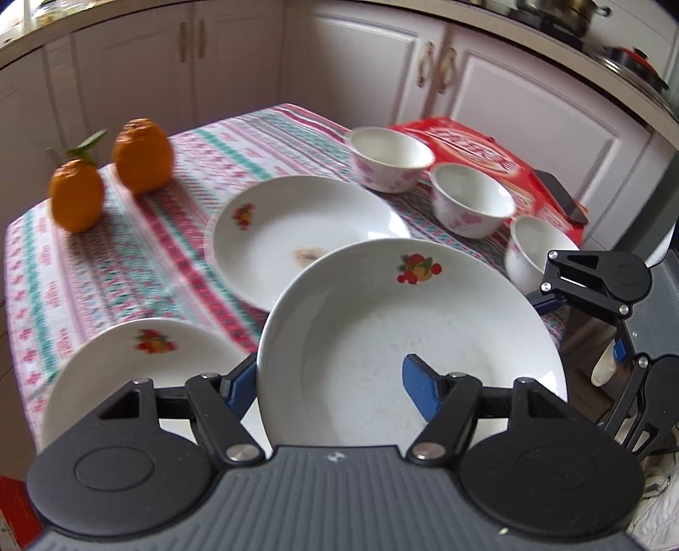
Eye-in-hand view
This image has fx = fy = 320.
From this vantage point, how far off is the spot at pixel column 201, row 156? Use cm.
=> 39 cm
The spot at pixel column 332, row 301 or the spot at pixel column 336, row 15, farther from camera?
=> the spot at pixel column 336, row 15
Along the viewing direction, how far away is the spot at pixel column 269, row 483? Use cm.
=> 5 cm
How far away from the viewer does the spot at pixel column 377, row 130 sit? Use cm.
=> 39 cm
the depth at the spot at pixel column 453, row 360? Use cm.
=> 18 cm
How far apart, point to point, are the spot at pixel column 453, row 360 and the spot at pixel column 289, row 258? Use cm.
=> 18 cm
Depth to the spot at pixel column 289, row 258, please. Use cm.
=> 29 cm
